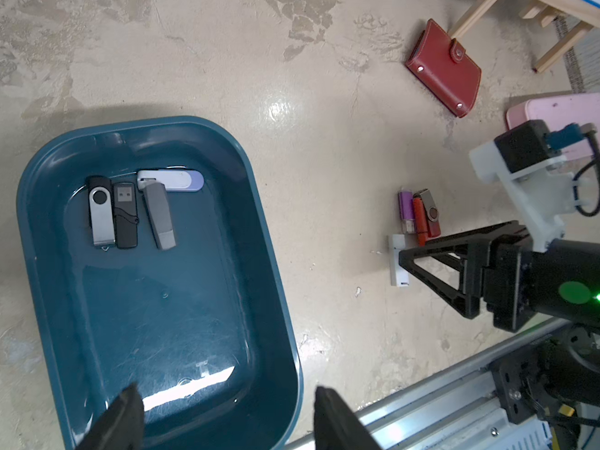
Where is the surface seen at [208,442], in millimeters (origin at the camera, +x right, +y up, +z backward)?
(-74, -165, -235)

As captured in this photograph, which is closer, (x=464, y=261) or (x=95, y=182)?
(x=95, y=182)

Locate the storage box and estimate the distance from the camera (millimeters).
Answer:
(161, 304), 248 millimeters

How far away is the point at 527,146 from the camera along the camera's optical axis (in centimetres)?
28.8

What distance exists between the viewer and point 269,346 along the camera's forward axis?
26.3cm

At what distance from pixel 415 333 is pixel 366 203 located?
15.2 cm

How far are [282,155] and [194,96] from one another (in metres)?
0.105

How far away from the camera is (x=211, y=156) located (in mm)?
259

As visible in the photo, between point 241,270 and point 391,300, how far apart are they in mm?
188

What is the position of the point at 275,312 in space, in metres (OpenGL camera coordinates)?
(-0.022, -0.066, -0.247)

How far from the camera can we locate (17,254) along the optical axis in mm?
199

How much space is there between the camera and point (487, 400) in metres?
0.434

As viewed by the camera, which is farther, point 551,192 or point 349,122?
point 349,122

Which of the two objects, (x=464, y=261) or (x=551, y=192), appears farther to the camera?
(x=464, y=261)

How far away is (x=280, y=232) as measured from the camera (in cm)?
31.8

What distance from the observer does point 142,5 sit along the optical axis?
0.907 feet

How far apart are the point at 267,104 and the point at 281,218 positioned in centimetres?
11.6

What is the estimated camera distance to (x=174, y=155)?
256mm
